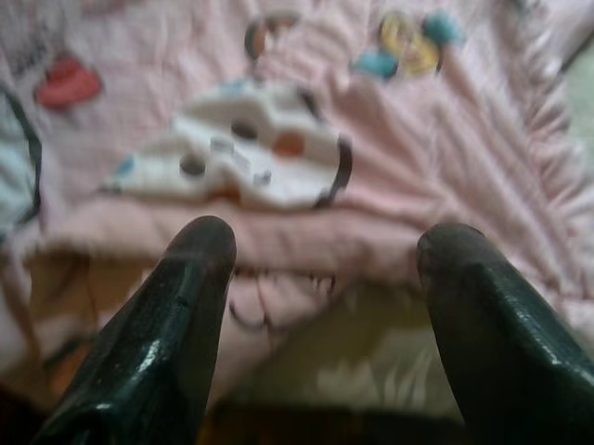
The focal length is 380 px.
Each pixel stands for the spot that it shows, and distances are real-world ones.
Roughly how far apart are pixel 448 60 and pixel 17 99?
0.378m

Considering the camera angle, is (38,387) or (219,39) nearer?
(38,387)

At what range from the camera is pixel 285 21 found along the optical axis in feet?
1.216

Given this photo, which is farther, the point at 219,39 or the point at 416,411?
the point at 219,39

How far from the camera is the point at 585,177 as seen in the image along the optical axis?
0.294 meters

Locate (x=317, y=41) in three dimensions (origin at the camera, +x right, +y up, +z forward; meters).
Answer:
(0.016, 0.163, 0.326)

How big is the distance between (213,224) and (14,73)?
35.5cm

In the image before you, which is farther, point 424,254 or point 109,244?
point 109,244

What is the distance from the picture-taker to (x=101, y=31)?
1.173 ft

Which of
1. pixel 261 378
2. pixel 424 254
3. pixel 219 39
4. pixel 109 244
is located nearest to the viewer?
pixel 424 254

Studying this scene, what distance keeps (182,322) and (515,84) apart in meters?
0.365

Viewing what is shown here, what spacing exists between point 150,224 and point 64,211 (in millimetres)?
85

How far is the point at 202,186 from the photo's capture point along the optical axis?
254 mm

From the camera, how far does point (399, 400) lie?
280 millimetres

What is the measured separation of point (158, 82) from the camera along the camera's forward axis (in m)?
0.341

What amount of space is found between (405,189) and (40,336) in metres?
0.272

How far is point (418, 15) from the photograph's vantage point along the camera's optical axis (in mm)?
341

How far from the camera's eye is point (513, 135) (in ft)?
0.996

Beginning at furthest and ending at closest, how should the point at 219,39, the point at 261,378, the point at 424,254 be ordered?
the point at 219,39 → the point at 261,378 → the point at 424,254

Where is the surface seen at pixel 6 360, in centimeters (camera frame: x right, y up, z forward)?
(-20.6, -9.4, 26.0)

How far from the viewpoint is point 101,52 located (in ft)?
1.148

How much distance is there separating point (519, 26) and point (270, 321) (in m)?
0.336

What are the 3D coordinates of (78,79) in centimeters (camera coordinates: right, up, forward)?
(-20.3, 13.5, 33.7)
